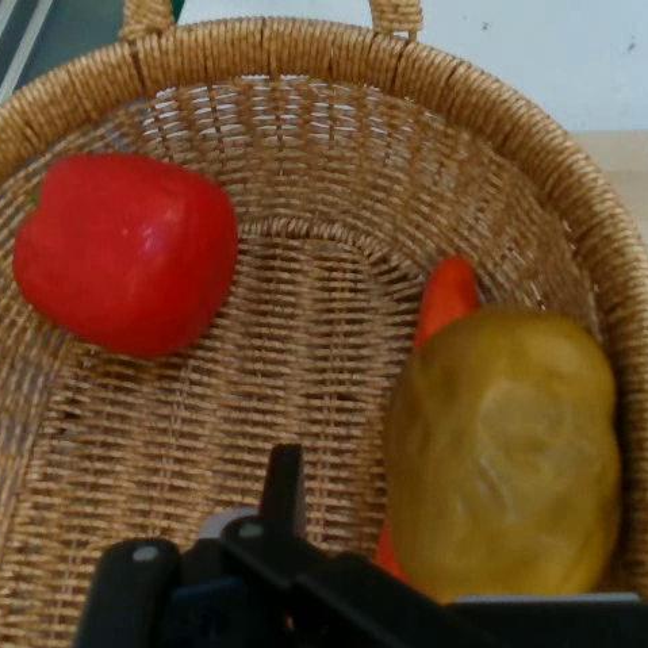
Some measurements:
Q1. Which side of the yellow pepper at (503, 453) would I tap, left or right as seen in the image, to move it closer to the red pepper at (123, 249)?
A1. right

Q2. Treating the picture as a map oriented with north at the top, which is further south: the yellow pepper at (503, 453) or the red pepper at (123, 249)?
A2. the yellow pepper

Q3. If an outpainting tool extended the scene outward past the red pepper at (123, 249), away from the yellow pepper at (503, 453), which border would grow, left or right?
A3. left

Q4. If rows were numbered upward starting from the bottom edge, which of the yellow pepper at (503, 453) or the red pepper at (123, 249) would be in a higher-numbered row?
A4. the red pepper

